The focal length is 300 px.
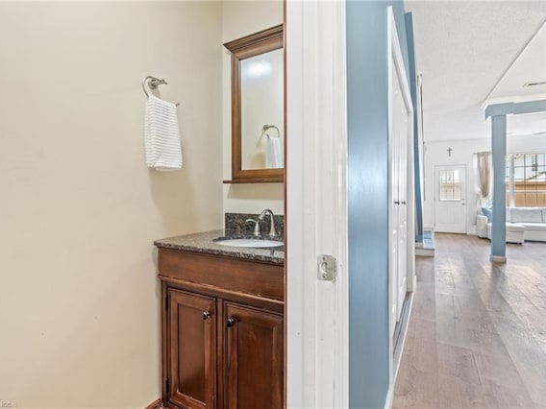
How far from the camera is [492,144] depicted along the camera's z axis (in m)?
4.75

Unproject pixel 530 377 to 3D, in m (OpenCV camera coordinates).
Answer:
(1.51, 1.02, 1.71)

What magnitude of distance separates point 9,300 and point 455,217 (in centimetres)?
910

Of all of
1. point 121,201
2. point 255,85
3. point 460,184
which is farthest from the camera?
point 460,184

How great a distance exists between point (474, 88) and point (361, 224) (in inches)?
179

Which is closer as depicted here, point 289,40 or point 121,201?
point 289,40

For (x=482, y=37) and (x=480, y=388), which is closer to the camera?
(x=480, y=388)

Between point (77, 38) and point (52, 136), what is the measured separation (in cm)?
42

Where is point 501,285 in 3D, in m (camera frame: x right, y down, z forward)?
(2.68, 0.95, 3.42)

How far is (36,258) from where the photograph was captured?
1.16 meters

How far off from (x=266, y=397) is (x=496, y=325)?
7.21ft

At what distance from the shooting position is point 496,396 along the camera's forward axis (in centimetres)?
156

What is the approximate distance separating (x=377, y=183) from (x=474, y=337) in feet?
6.04

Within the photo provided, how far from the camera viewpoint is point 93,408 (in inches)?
52.0

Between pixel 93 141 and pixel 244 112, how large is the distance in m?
0.92

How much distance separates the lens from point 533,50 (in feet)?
10.0

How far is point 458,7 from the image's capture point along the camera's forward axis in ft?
7.85

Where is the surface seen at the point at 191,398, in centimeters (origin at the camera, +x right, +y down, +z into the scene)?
(-38, 91, 143)

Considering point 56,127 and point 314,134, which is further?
point 56,127

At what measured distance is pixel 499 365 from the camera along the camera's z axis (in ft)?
6.03

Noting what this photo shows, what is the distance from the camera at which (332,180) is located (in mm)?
662

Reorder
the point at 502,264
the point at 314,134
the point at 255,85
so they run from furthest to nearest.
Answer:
the point at 502,264 > the point at 255,85 > the point at 314,134

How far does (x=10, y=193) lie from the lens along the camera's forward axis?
3.59ft
